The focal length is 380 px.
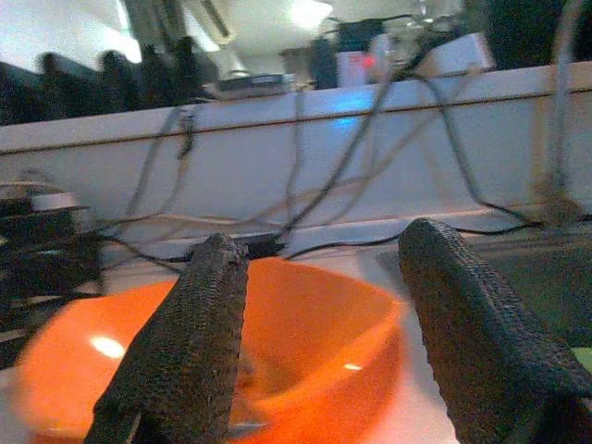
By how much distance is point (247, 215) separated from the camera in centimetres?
56.8

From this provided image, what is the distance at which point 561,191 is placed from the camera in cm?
51.5

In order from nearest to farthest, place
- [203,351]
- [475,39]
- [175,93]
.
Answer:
[203,351] → [475,39] → [175,93]

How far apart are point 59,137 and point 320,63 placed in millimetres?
410

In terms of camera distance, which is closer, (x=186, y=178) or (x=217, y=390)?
(x=217, y=390)

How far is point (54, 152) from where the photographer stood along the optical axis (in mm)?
568

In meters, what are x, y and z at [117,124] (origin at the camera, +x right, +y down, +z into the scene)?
(-0.265, -0.148, 0.544)

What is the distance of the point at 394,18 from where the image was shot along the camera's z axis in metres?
0.576

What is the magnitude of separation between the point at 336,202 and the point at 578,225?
36.2 cm

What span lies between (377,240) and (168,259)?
313 millimetres

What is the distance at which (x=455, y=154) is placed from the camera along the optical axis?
0.552 m

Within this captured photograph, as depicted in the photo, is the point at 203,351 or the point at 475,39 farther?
the point at 475,39

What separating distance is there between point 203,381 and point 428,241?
5.8 centimetres

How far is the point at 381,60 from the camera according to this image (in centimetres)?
53.3

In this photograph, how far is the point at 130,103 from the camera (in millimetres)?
602

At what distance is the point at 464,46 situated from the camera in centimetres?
49.2

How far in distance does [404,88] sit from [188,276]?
517 mm

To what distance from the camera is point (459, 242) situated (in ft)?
0.271

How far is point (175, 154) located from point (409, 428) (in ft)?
1.576

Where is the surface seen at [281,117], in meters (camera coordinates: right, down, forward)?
(-0.024, -0.154, 0.535)

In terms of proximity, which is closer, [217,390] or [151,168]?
[217,390]

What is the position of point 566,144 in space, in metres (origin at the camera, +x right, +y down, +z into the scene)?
(0.404, -0.122, 0.558)

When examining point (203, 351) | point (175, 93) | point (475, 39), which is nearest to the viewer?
point (203, 351)
